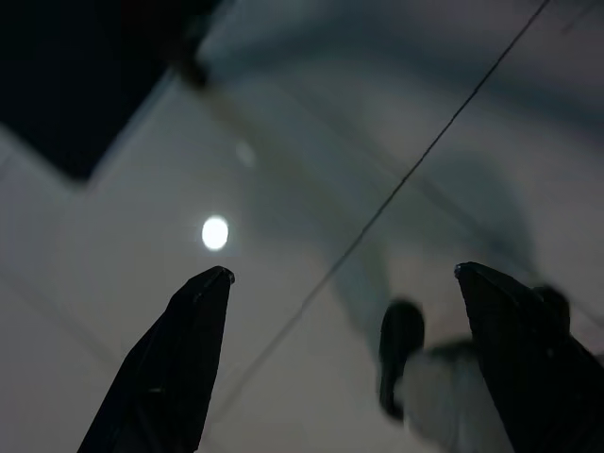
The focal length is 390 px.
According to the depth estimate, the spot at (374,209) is 680 mm from the camera.
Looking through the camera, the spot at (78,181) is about 713 mm away.
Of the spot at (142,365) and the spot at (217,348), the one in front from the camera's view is the spot at (142,365).
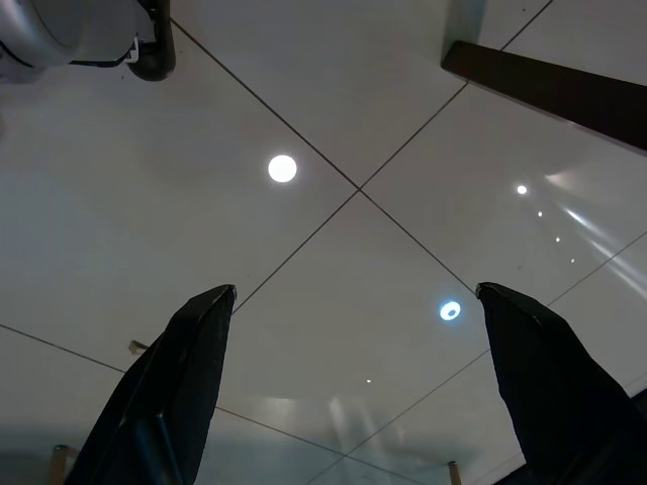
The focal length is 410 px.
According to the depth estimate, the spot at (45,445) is 847 mm from the camera.
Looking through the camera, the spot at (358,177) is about 668 mm away.
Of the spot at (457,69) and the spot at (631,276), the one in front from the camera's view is the spot at (457,69).
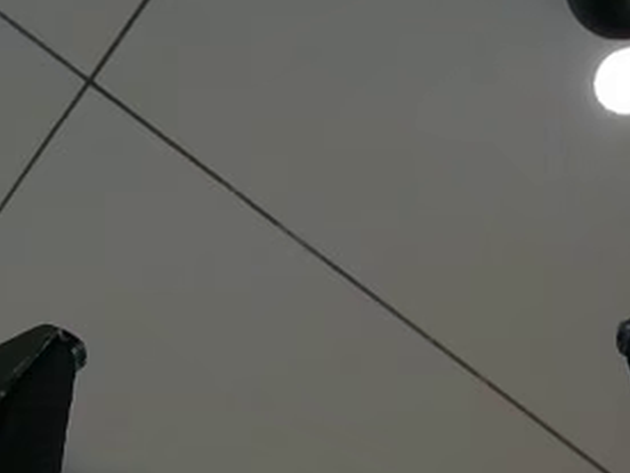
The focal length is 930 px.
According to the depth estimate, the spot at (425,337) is 755 mm from the camera.
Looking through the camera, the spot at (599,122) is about 649 mm away.
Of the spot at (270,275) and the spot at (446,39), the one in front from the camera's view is the spot at (446,39).
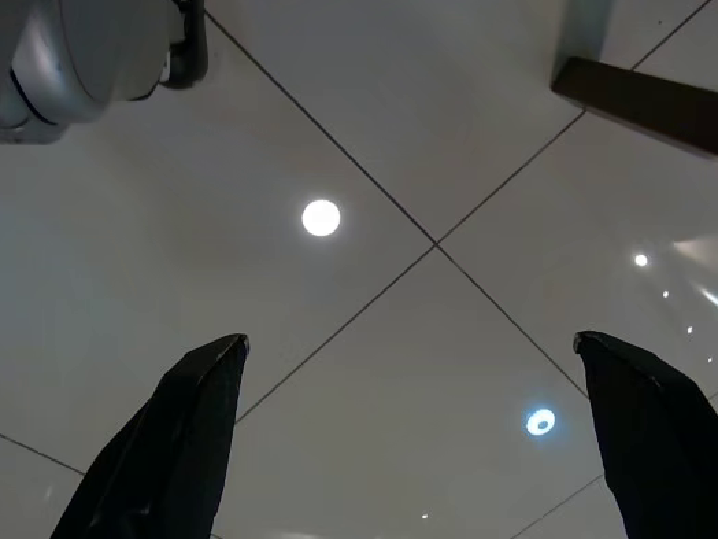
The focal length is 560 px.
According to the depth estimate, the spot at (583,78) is 570 mm from the camera.
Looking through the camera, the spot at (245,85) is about 577 mm away.
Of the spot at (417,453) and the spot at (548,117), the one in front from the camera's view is the spot at (548,117).
